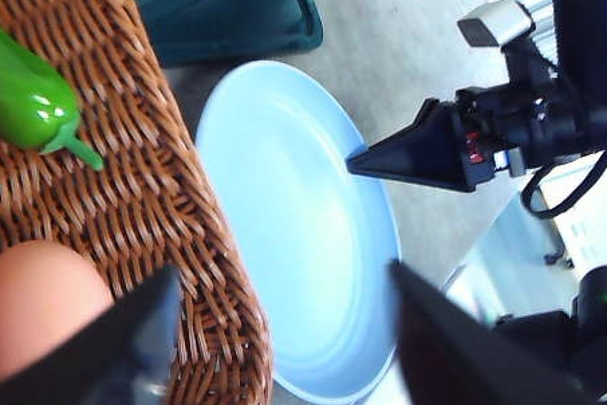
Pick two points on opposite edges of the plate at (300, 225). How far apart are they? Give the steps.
True size ≈ 20.5 cm
Edge pixels: (256, 62), (366, 394)
Size in the image = √((366 - 256)² + (394 - 62)²) = 350 px
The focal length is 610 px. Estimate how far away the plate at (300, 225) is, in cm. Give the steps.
Distance = focal length · true size / size in the image = 610 · 20.5 / 350 = 35.7 cm
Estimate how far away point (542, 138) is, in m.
0.38
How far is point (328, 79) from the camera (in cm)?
48.9
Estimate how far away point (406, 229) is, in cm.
50.7
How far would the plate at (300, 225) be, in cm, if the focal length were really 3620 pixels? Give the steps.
Distance = focal length · true size / size in the image = 3620 · 20.5 / 350 = 212.0 cm
